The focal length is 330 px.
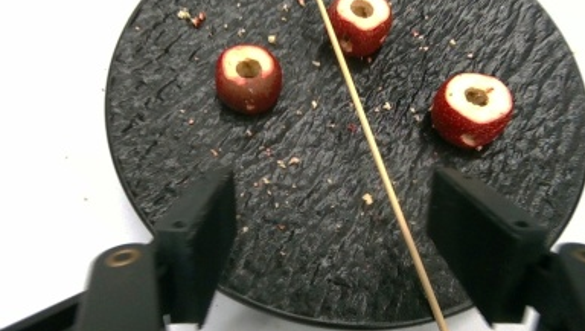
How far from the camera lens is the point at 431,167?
0.469 ft

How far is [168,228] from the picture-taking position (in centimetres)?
6.7

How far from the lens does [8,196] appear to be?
0.147m

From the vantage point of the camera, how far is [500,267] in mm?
69

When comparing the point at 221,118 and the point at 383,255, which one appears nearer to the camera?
the point at 383,255

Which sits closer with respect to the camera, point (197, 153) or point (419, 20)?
point (197, 153)

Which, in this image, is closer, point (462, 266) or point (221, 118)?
point (462, 266)

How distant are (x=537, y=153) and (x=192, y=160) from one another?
145mm

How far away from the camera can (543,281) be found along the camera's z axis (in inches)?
2.54

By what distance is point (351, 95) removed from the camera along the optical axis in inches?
5.86

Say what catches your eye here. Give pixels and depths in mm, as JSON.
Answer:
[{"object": "textured plate", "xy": [163, 171], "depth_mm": 131}, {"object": "skewer", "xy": [383, 174], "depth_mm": 130}]

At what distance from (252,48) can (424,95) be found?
0.084 meters

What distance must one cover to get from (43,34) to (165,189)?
0.420ft

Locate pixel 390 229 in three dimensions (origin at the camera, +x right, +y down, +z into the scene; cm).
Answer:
(3.9, 2.5, 13.0)

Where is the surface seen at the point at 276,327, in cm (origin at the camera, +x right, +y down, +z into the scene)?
(-0.6, 6.3, 12.8)

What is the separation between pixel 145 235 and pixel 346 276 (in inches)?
3.37

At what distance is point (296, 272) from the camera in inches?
4.66

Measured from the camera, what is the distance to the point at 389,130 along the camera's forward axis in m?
0.151
